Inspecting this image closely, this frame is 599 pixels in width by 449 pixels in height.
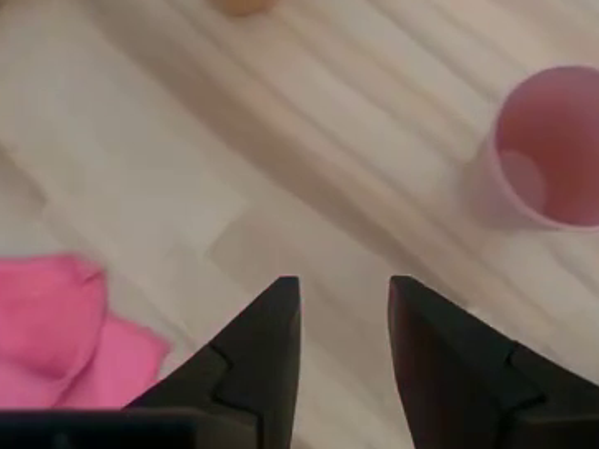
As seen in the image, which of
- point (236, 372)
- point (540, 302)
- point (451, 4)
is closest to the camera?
point (236, 372)

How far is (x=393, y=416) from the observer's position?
1.114 ft

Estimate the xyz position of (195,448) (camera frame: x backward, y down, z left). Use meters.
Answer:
(-0.036, 0.015, 0.007)

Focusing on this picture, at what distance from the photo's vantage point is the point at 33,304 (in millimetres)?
353

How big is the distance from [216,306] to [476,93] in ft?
0.748

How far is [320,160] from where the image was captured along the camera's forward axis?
36.5 centimetres

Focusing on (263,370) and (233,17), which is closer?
(263,370)

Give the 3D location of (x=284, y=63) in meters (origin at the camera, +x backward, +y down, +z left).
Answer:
(-0.377, -0.114, 0.010)

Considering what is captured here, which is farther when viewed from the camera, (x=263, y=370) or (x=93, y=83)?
(x=93, y=83)

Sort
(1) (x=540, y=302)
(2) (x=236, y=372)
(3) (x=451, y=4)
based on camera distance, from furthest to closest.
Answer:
(3) (x=451, y=4) → (1) (x=540, y=302) → (2) (x=236, y=372)

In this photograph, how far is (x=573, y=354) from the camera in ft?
1.110

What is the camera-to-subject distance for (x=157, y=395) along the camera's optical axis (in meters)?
0.062

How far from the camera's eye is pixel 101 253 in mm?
365

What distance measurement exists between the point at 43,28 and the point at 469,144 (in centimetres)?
32.0

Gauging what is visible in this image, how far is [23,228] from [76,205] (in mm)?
40

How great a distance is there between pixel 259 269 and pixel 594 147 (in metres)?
0.213

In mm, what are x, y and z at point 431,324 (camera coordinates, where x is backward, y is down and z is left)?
(-83, 15, -20)

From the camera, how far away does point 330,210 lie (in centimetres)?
36.0

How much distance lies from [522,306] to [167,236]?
238mm

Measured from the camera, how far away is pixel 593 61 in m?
0.364

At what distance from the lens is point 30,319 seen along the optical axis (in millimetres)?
351

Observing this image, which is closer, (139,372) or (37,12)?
(139,372)

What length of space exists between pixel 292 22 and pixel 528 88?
183 mm
